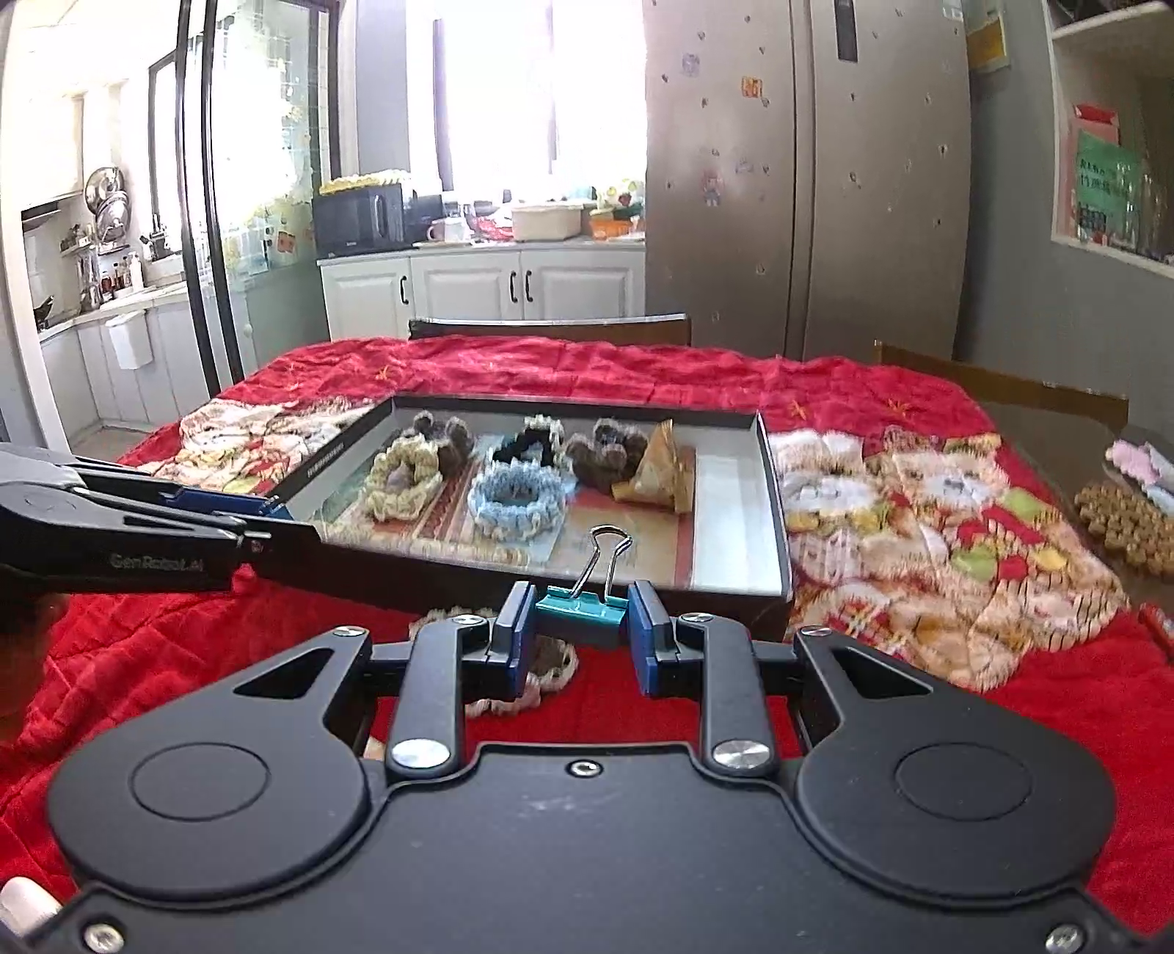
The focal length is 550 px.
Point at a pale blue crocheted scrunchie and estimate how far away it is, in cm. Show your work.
Position in the image: (519, 498)
Opposite edges: (466, 502), (565, 497)
Size in pixels = sqrt((565 - 466)**2 + (502 - 497)**2) = 99 px
Actual size ~ 6.3 cm
Depth = focal length * actual size / size in pixels = 550 * 6.3 / 99 = 35.0 cm
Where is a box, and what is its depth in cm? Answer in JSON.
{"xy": [719, 558], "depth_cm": 31.0}
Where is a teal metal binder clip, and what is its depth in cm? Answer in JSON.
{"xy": [580, 617], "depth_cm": 13.4}
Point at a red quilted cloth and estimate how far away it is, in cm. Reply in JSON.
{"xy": [173, 657], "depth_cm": 23.0}
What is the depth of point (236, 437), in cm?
49.2
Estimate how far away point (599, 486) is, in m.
0.38
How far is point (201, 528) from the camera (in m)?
0.14
